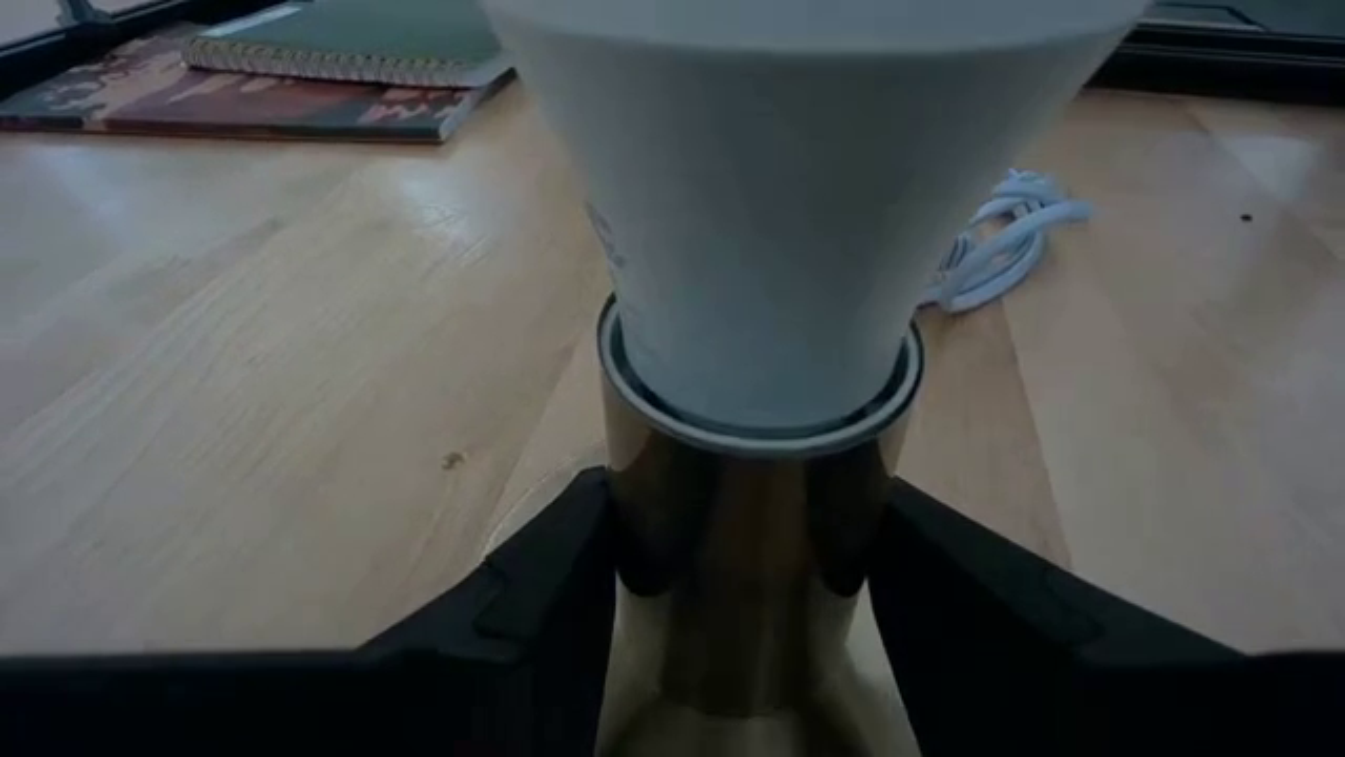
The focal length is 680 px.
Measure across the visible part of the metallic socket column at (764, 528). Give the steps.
Real size ≈ 3.4 cm
Edges: (618, 528), (875, 528)
Size in the image = 875 − 618 = 257 px
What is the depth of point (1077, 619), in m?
0.06
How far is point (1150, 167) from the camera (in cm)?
31.7
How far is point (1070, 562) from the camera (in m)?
0.15
